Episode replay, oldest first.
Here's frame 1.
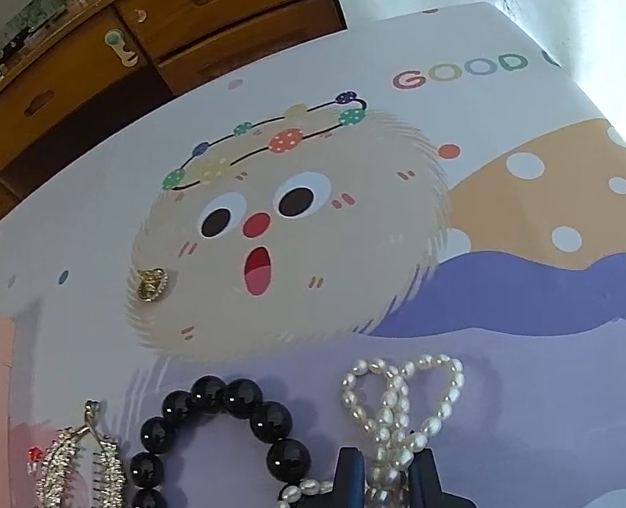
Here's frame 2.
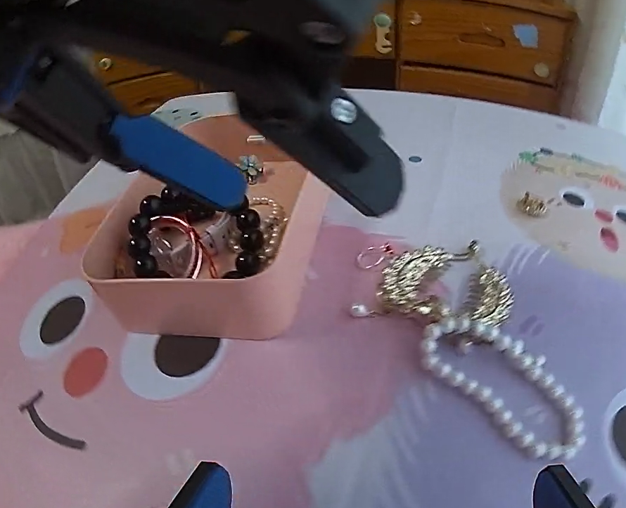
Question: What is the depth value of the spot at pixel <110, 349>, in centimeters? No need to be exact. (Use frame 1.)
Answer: 21 centimetres

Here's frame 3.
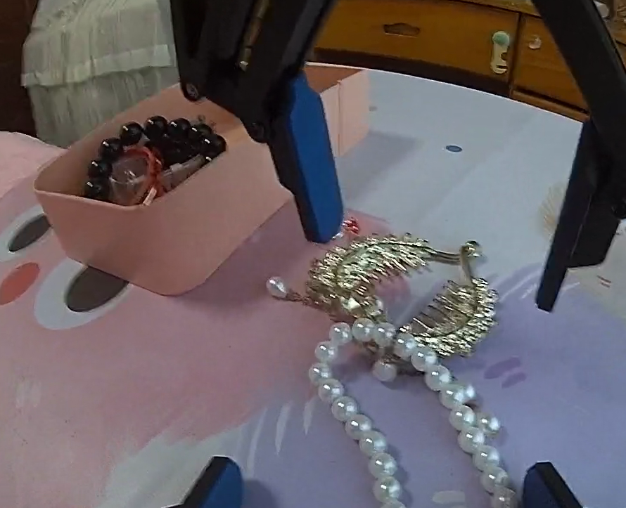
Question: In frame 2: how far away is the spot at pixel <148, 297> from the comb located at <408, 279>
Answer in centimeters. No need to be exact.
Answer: 14 centimetres

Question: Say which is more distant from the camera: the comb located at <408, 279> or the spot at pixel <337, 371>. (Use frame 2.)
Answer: the comb located at <408, 279>

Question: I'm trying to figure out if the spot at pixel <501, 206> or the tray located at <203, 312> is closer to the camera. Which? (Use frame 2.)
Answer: the tray located at <203, 312>

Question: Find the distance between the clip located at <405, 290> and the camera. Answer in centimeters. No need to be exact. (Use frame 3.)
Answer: 17 centimetres

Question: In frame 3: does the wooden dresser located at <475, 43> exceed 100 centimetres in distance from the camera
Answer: no

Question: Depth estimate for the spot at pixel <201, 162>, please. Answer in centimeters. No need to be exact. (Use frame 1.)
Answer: 27 centimetres

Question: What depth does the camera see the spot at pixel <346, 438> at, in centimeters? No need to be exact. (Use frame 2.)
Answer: 18 centimetres

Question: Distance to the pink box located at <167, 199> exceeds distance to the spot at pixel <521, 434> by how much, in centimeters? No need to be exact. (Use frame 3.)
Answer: 4 centimetres

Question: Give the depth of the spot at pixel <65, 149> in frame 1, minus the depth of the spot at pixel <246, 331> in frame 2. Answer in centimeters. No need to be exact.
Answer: 64 centimetres

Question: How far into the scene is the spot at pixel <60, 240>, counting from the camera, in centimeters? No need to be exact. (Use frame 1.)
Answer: 30 centimetres

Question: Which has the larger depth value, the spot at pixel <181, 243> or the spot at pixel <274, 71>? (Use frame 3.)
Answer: the spot at pixel <181, 243>

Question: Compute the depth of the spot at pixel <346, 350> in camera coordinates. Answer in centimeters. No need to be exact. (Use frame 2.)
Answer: 22 centimetres

